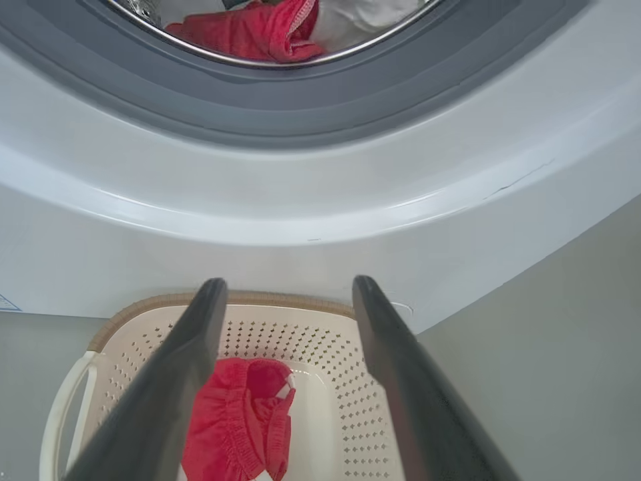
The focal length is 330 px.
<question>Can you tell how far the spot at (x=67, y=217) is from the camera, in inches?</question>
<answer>9.0 in from the camera.</answer>
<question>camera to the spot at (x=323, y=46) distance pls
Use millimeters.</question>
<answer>Close to 222 mm.</answer>
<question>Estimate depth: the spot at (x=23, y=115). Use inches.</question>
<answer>I'd say 7.0 in.</answer>
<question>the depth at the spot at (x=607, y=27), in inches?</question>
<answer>The depth is 7.1 in.</answer>
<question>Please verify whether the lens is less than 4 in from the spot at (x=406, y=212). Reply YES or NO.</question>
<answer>NO</answer>
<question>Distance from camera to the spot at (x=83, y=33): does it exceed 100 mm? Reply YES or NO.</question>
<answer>YES</answer>
